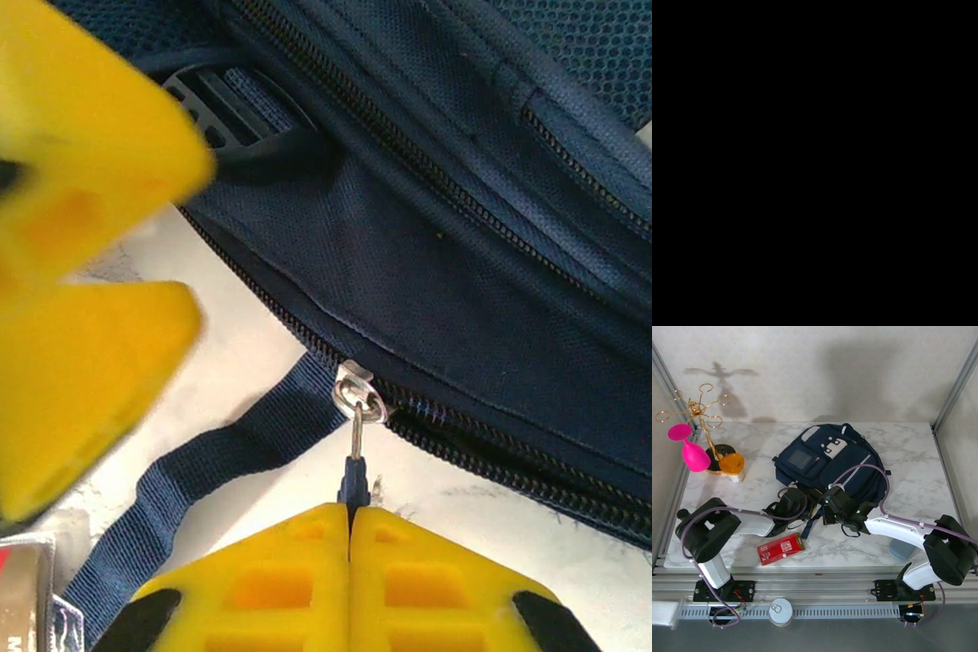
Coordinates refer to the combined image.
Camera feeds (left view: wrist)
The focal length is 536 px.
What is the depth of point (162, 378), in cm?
13.0
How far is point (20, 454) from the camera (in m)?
0.112
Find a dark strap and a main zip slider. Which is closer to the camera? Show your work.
Dark strap: at (204, 469), depth ~ 15.8 cm
Main zip slider: at (359, 387), depth ~ 12.6 cm
Compare the depths: 12.6 < 15.8
Answer: main zip slider
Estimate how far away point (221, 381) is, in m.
0.179
